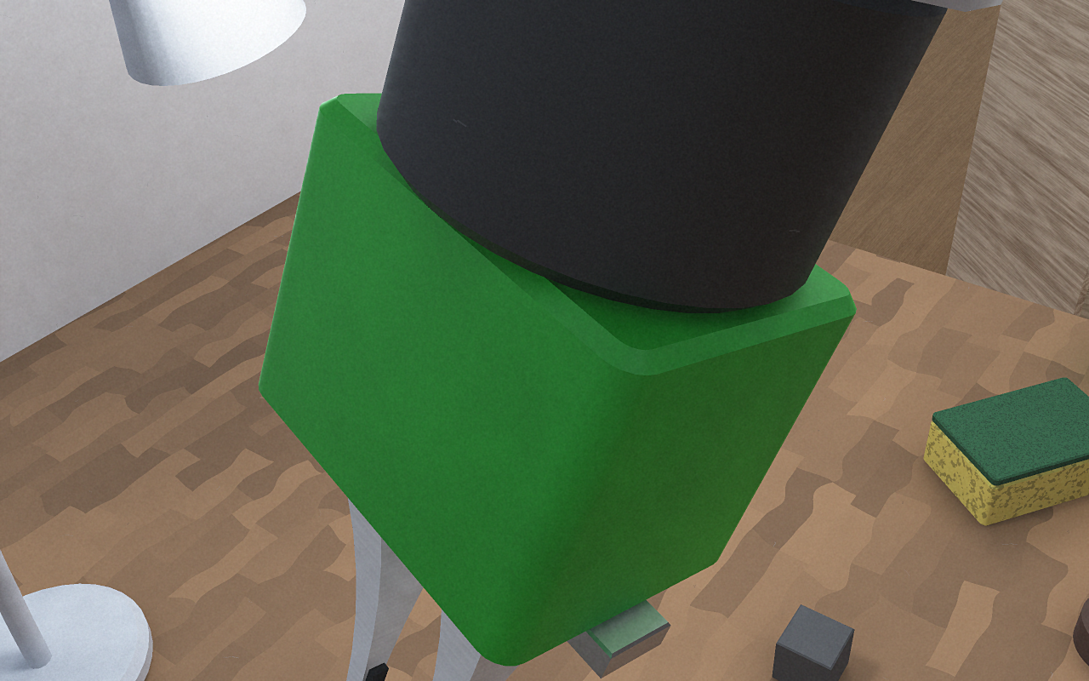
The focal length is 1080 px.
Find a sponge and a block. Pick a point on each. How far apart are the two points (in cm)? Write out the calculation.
Sponge: pixel (1014, 450), depth ~ 65.3 cm
Block: pixel (812, 648), depth ~ 56.1 cm
Gap in the image plane ~ 17.2 cm
Depth gap = 65.3 - 56.1 = 9.2 cm
Straight-line distance = sqrt(gap in the image plane**2 + depth gap**2) = sqrt(17.2**2 + 9.2**2) = 19.5 cm
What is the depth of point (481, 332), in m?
0.151
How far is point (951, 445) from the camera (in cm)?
67.1
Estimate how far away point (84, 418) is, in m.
0.788
